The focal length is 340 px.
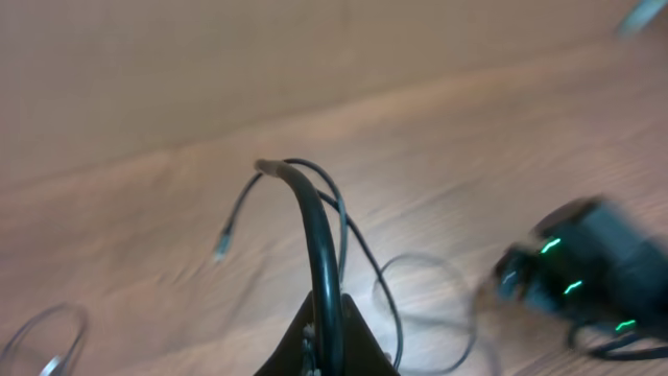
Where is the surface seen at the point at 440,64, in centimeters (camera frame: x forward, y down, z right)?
(70.9, -26.1, 22.2)

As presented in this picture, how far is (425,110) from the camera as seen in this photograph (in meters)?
0.688

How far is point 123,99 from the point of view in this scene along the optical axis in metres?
0.547

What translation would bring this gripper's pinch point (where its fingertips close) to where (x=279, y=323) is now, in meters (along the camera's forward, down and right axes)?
(0.403, 0.164, -0.081)

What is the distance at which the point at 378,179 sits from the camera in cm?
61.2

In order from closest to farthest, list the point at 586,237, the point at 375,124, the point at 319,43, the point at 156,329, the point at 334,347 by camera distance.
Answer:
1. the point at 334,347
2. the point at 586,237
3. the point at 156,329
4. the point at 319,43
5. the point at 375,124

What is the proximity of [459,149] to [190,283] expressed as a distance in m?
0.525

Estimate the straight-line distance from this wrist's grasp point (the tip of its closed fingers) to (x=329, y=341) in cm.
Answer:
2.8

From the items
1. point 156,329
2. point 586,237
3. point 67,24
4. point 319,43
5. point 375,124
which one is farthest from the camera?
point 375,124

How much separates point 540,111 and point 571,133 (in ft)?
0.236

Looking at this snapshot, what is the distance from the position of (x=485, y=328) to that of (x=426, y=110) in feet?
1.361

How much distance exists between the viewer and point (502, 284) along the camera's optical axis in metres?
0.407

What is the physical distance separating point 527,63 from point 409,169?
0.404 meters

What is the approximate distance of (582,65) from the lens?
0.745 metres

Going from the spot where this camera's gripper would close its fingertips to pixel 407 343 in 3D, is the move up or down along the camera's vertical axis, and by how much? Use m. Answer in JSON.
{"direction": "down", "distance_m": 0.186}

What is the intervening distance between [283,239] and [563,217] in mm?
392

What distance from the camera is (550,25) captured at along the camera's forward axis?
0.720 meters

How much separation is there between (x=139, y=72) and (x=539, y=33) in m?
0.790

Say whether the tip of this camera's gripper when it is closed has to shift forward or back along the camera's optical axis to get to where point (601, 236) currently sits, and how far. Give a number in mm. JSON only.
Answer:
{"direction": "forward", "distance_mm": 188}

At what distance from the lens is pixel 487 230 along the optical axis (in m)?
0.561

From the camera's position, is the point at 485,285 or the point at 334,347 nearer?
the point at 334,347

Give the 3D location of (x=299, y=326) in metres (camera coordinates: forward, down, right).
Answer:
(0.072, 0.029, -0.008)

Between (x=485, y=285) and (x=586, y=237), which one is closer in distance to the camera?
(x=586, y=237)

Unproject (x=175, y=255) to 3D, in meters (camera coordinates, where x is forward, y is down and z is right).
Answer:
(0.551, 0.109, -0.260)

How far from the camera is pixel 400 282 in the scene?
523 mm

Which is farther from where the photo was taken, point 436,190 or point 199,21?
point 436,190

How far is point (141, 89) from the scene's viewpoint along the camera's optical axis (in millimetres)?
542
